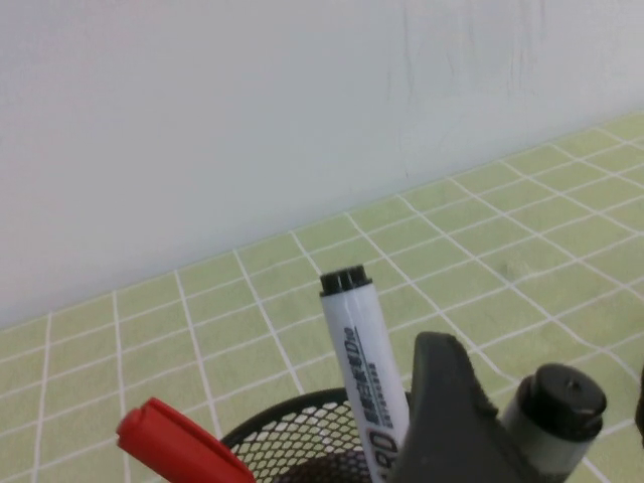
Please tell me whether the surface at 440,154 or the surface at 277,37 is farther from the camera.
Ranking the surface at 440,154 and the surface at 277,37 by depth, the farther comes out as the surface at 440,154.

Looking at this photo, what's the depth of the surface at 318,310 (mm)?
The estimated depth of the surface at 318,310 from the camera is 397mm.

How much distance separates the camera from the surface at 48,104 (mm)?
The distance from the camera to the surface at 48,104 is 420mm.

